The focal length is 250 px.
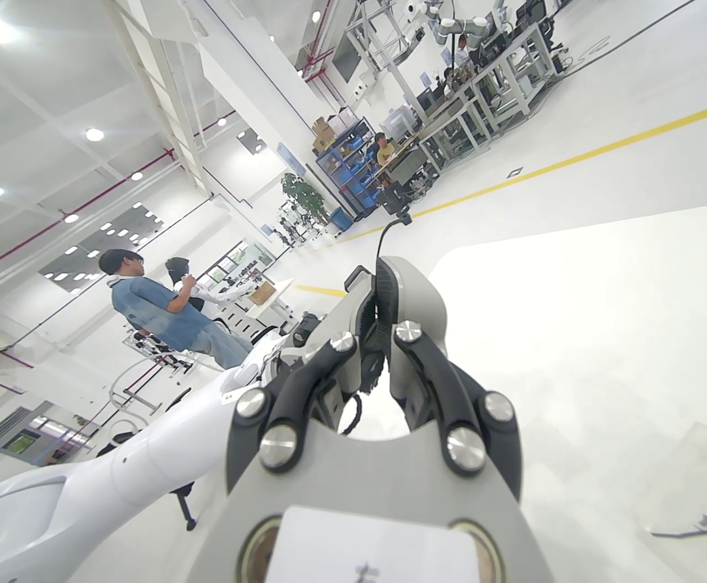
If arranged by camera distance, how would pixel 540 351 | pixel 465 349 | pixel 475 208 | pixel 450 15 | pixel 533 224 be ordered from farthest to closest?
pixel 450 15 → pixel 475 208 → pixel 533 224 → pixel 465 349 → pixel 540 351

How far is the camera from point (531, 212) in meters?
1.76

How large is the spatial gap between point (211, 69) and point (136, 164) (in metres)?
3.00

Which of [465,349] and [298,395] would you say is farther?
[465,349]

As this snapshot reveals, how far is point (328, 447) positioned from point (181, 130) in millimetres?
6875

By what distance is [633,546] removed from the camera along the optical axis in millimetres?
186

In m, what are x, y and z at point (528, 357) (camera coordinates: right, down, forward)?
(0.218, 0.120, 0.346)

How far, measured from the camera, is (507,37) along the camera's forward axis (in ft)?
10.07

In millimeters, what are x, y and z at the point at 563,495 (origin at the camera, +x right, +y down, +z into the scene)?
(178, 210, 232)

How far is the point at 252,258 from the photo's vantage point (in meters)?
6.09

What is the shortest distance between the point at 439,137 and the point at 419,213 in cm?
153.1

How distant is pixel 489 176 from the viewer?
2.68m

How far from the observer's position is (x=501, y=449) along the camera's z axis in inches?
2.46

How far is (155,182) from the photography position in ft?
18.46

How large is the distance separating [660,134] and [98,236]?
27.229 feet

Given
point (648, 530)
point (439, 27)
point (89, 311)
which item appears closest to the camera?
point (648, 530)

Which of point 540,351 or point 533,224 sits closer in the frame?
point 540,351

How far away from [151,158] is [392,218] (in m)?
5.71

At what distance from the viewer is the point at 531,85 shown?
10.489 feet

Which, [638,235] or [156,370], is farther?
[156,370]

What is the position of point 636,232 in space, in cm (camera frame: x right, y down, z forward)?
(40.1, -6.2, 37.8)

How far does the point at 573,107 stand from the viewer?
2513 mm

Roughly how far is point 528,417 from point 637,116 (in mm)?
2554
